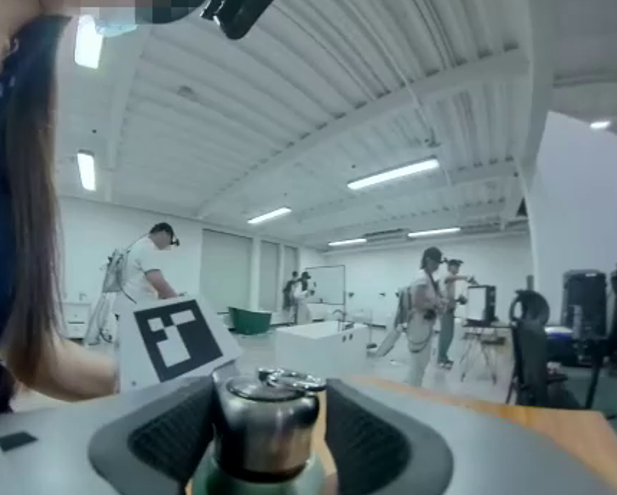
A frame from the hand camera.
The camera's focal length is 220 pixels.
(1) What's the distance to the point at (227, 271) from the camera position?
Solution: 456.3 cm
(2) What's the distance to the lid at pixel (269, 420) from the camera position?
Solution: 6.6 cm
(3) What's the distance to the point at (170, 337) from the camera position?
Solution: 10.7 cm
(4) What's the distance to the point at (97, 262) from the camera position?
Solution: 278.9 cm
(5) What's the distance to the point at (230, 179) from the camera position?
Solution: 327.7 cm
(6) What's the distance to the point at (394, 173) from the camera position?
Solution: 262.9 cm
